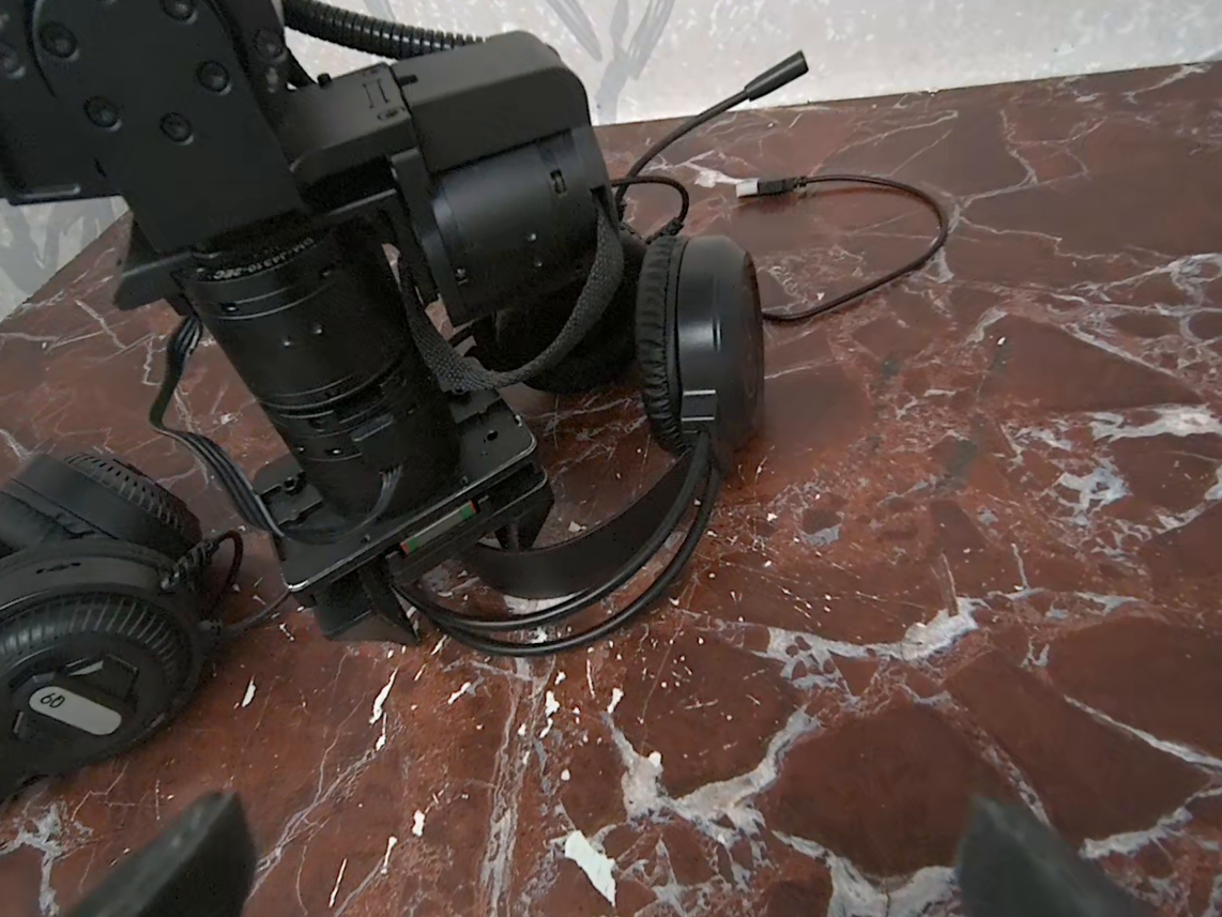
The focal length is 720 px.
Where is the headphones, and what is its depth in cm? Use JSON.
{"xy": [25, 655], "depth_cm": 29.0}
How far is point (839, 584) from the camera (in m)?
0.317
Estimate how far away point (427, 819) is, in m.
0.294
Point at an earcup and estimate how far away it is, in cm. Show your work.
Location: (659, 262)
Opposite edges: (658, 444), (661, 236)
Size in pixels = √((661 − 658)² + (444 − 236)²) = 208 px
Real size ≈ 9.2 cm
Distance from the camera = focal length × real size ÷ size in pixels = 720 × 9.2 ÷ 208 = 31.8 cm
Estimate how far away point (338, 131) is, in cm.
19.6
